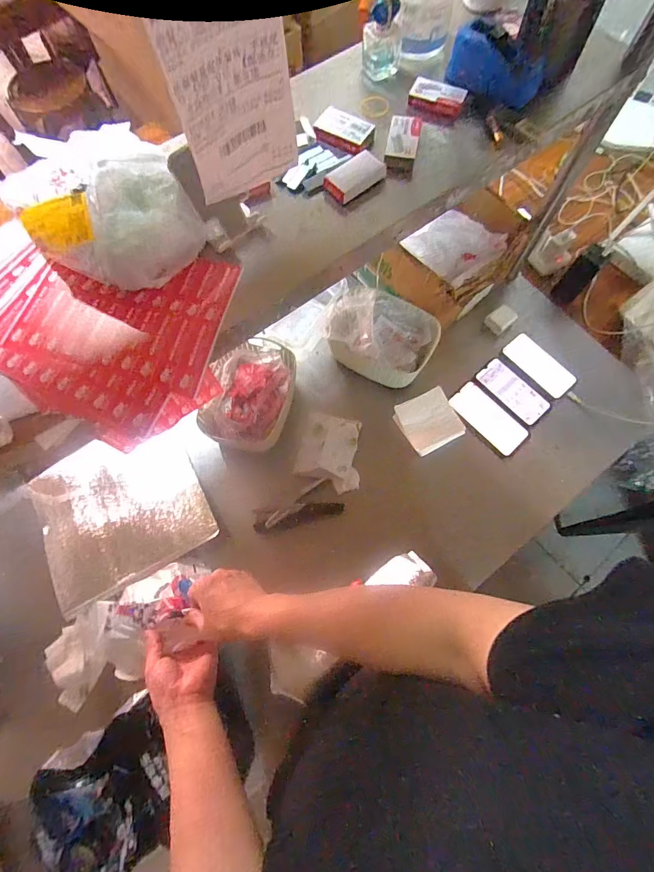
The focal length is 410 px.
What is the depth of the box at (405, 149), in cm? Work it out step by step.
Edges: (407, 115), (396, 173)
True size across the view ≈ 7.3 cm
Size in pixels = sqrt((407 - 396)^2 + (173 - 115)^2) = 59 px
Distance = focal length * true size / size in pixels = 410 * 7.3 / 59 = 50.7 cm
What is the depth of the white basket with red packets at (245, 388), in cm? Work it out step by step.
Edges: (268, 338), (232, 449)
True size across the view ≈ 22.6 cm
Size in pixels = sqrt((268 - 232)^2 + (449 - 338)^2) = 117 px
Distance = focal length * true size / size in pixels = 410 * 22.6 / 117 = 79.2 cm
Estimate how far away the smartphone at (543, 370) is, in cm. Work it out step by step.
Edges: (510, 341), (568, 392)
True size across the view ≈ 16.3 cm
Size in pixels = sqrt((568 - 510)^2 + (392 - 341)^2) = 77 px
Distance = focal length * true size / size in pixels = 410 * 16.3 / 77 = 86.8 cm
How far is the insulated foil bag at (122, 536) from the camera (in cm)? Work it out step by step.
Edges: (44, 551), (194, 468)
True size across the view ≈ 32.5 cm
Size in pixels = sqrt((194 - 44)^2 + (551 - 468)^2) = 171 px
Distance = focal length * true size / size in pixels = 410 * 32.5 / 171 = 77.9 cm
